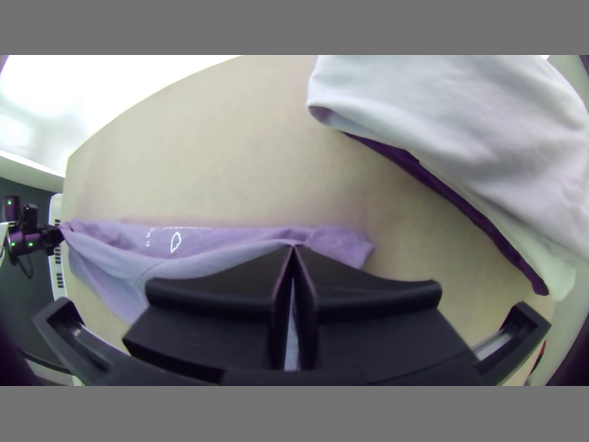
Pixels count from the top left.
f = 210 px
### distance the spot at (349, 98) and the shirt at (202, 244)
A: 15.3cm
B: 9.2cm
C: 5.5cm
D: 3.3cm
A

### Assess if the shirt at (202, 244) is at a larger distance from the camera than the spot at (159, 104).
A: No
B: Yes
A

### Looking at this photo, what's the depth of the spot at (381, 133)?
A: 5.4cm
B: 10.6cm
B

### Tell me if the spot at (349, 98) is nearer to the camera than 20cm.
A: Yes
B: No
A

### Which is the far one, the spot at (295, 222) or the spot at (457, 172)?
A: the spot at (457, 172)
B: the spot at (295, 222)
B

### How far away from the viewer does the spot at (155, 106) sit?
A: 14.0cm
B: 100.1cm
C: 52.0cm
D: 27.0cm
D

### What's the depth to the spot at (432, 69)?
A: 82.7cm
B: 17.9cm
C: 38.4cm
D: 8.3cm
D

